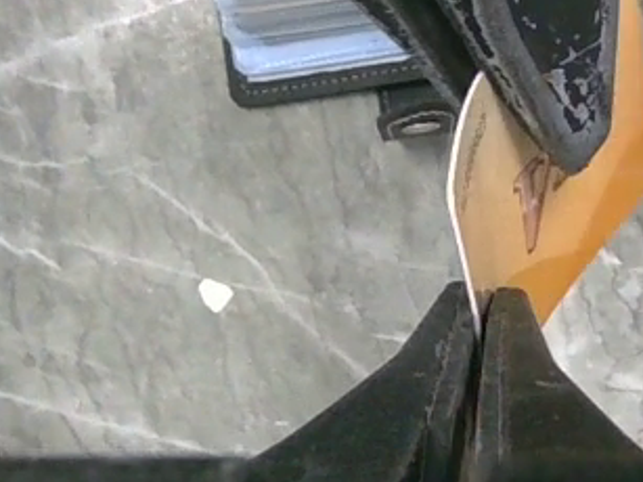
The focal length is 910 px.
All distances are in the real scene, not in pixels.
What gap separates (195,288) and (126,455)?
0.056 m

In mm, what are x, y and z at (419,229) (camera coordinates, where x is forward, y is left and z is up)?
(273, -30, 4)

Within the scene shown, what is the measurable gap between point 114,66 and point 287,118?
5.3 cm

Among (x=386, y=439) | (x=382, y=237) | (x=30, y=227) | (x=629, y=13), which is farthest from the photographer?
(x=30, y=227)

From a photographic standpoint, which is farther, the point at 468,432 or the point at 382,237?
the point at 382,237

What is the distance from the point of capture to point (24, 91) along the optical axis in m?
0.290

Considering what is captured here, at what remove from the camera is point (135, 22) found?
0.923 feet

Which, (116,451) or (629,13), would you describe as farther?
(116,451)

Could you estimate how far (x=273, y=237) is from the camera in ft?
0.923

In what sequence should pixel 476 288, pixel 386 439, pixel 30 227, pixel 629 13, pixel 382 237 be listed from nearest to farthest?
pixel 386 439 → pixel 476 288 → pixel 629 13 → pixel 382 237 → pixel 30 227

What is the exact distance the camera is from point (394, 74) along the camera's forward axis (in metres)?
0.262

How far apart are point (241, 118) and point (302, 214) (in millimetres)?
34

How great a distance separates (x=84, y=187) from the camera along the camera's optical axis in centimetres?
29.0

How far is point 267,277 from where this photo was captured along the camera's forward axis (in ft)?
0.929

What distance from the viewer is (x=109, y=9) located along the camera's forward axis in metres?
0.283

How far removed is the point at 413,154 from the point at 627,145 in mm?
105

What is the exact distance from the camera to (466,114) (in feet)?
0.452

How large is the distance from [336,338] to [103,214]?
0.078 metres

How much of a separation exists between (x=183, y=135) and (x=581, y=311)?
0.130 meters

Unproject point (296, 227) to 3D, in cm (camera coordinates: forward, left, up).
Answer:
(28.0, 0.6, 0.4)

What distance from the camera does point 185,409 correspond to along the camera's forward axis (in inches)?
11.53

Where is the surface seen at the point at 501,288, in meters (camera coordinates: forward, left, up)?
(0.139, -0.028, -0.007)

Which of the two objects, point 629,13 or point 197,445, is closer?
point 629,13
